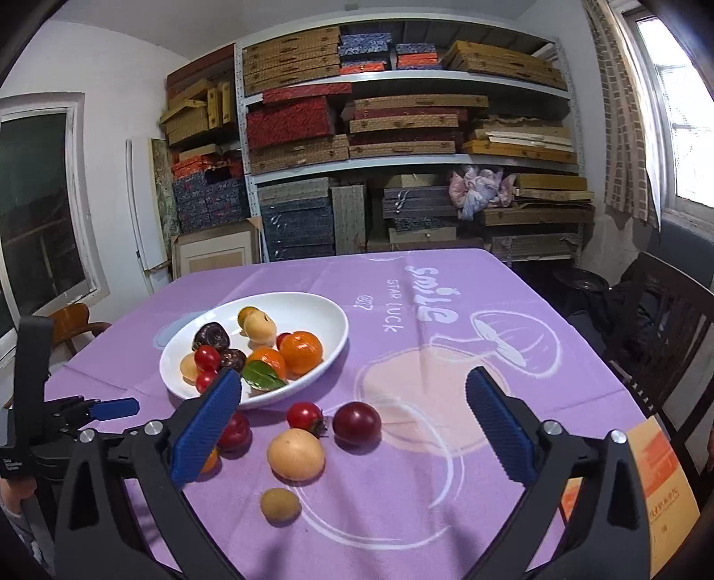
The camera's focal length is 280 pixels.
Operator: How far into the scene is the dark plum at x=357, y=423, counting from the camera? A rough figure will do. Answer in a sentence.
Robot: From the lens, the dark plum at x=357, y=423 is about 20 cm away.
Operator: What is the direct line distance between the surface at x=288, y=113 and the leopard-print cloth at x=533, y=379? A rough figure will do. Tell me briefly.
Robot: I can't find the leopard-print cloth in this picture.
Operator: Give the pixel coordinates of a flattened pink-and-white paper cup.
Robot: No flattened pink-and-white paper cup in view, so I can't say.
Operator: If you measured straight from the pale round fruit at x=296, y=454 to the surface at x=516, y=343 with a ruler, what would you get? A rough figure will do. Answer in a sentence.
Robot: The distance from the pale round fruit at x=296, y=454 to the surface at x=516, y=343 is 29 cm.
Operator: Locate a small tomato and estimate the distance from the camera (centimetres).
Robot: x=305, y=416, 21 cm
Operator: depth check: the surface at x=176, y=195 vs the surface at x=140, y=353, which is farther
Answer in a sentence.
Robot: As for the surface at x=176, y=195 and the surface at x=140, y=353, the farther away is the surface at x=176, y=195.
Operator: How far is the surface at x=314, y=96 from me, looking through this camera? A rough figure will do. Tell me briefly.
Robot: The depth of the surface at x=314, y=96 is 102 cm.
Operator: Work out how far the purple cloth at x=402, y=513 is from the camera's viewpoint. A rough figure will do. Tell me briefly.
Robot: The depth of the purple cloth at x=402, y=513 is 14 cm.
